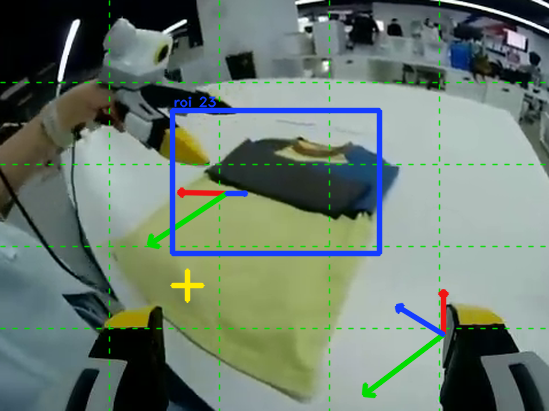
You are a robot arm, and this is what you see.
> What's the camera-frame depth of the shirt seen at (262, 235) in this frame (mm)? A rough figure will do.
322 mm
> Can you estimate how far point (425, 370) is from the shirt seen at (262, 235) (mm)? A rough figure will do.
251 mm
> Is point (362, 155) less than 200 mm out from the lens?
No
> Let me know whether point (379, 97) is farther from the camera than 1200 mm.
No
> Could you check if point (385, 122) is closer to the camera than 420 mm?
No
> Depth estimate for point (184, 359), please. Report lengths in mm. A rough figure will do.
203 mm
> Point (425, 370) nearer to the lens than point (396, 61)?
Yes
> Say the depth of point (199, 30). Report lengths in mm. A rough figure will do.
2845 mm
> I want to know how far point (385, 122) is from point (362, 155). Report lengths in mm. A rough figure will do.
222 mm
